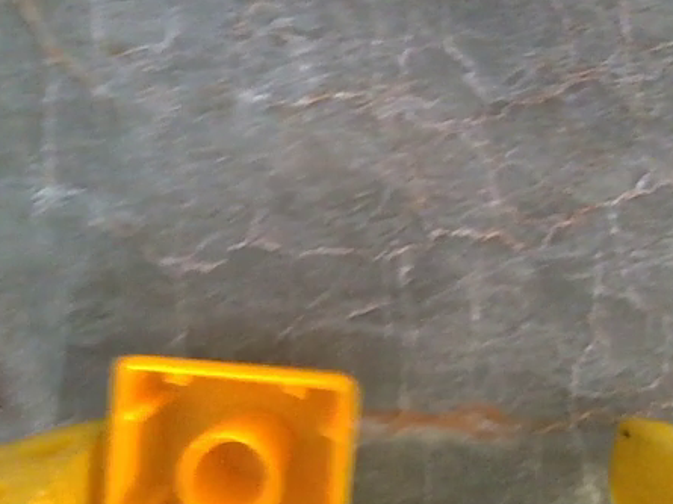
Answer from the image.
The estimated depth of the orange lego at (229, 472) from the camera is 0.084 meters.
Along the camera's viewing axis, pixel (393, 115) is 0.101 meters out.
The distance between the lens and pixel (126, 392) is 0.082 meters.
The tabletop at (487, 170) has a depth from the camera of 0.100 meters.
